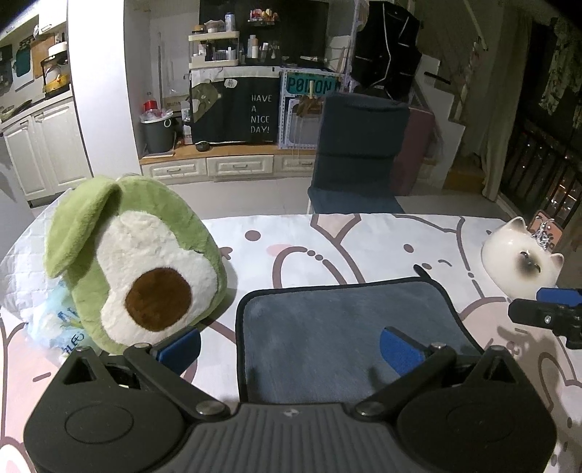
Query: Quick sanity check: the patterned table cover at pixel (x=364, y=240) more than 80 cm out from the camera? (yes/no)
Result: No
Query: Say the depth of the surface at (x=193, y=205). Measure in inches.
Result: 65.7 in
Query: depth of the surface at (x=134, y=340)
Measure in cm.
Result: 22.8 cm
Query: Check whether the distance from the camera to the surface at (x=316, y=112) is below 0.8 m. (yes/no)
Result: No
